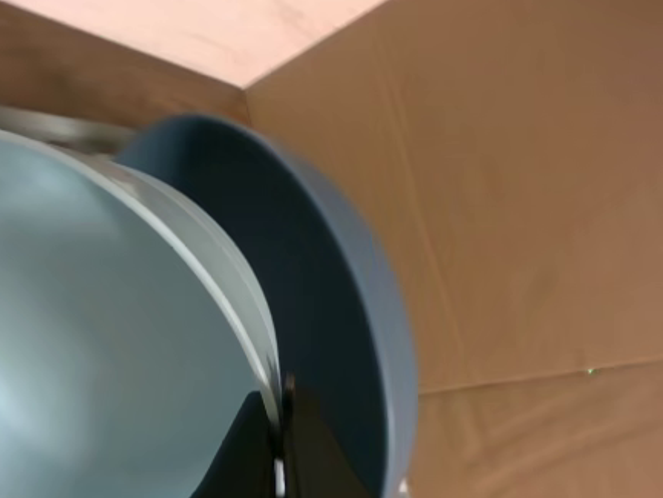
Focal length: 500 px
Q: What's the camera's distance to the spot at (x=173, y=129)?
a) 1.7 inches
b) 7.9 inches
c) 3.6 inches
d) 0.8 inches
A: b) 7.9 inches
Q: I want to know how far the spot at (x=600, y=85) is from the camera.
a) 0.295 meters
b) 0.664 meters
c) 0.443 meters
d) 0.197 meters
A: c) 0.443 meters
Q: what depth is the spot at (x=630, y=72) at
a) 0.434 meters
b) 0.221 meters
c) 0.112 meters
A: a) 0.434 meters
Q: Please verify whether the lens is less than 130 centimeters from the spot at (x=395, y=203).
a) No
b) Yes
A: b) Yes
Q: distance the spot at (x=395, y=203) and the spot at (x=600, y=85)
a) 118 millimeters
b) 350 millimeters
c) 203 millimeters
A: c) 203 millimeters
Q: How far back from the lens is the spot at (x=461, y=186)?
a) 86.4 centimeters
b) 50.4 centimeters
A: b) 50.4 centimeters
